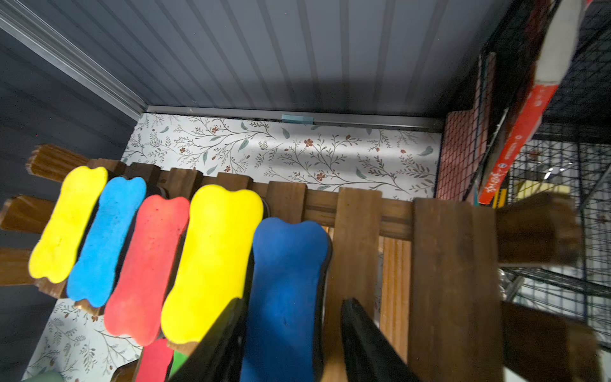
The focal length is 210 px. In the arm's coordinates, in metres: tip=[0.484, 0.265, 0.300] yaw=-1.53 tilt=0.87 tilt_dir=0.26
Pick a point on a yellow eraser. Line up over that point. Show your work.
Yellow eraser: pixel (54, 252)
Going straight down, the gripper lands at: (296, 309)
Gap right in the image ≈ -0.159 m
Gap up in the image ≈ 0.024 m
Image right, in the arm's axes = (cos(yaw), sin(yaw)) = (cos(-1.53), sin(-1.53)) = (0.041, -0.999)
Image up, in the arm's axes = (-sin(yaw), cos(yaw)) = (0.999, 0.041)
Move = gap right × image right + gap up × image up = -0.159 × (0.041, -0.999) + 0.024 × (0.999, 0.041) = (0.017, 0.160) m
Target = tip + move = (0.484, 0.265) + (0.017, 0.160) = (0.501, 0.425) m
Length of the move = √(0.017² + 0.160²) = 0.161 m
Lined up to begin with (within 0.02 m)? 0.161 ≥ 0.02, so no
